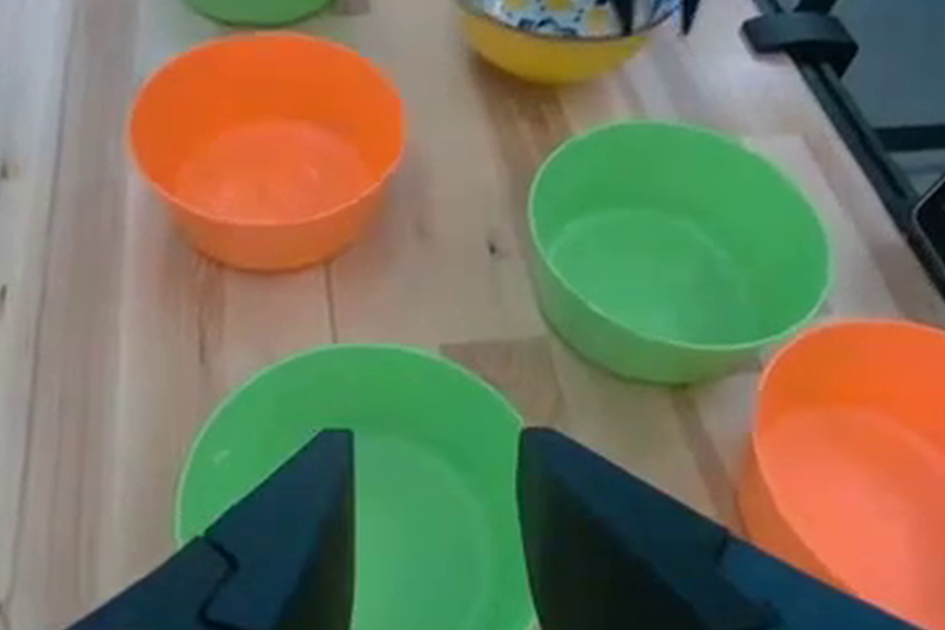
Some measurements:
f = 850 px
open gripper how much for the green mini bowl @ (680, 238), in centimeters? 11.6 cm
